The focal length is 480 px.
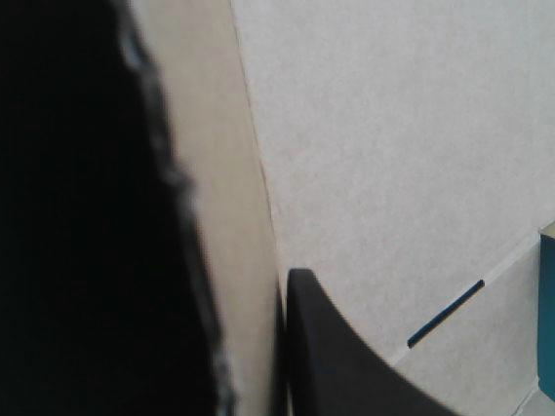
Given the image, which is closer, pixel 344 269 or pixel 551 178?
pixel 344 269

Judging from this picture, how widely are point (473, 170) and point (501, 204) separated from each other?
3.6cm

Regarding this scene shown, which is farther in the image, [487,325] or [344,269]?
[487,325]

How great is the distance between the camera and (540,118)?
0.269m

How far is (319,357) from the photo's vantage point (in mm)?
80

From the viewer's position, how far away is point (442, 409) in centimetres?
6.5

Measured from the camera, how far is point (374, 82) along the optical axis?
0.569 ft

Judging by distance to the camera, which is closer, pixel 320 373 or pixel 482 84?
pixel 320 373

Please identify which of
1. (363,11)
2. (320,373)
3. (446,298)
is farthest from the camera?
(446,298)

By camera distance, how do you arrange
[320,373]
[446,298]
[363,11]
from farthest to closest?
[446,298] > [363,11] > [320,373]

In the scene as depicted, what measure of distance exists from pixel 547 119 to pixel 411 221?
135mm

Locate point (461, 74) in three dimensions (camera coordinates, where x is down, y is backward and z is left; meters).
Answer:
(-0.059, -0.211, -0.081)

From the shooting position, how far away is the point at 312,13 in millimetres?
150

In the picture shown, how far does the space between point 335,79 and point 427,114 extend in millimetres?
57

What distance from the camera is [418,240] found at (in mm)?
206

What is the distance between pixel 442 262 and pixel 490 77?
90 mm

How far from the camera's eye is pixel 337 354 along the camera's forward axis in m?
0.081

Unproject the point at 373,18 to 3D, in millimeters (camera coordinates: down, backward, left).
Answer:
(-67, -168, -34)

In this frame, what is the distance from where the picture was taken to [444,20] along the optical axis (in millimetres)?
197

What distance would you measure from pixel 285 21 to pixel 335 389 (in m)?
0.110

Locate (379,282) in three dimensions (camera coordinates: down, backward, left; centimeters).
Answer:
(2.9, -19.3, -4.0)

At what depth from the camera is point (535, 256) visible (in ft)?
0.950
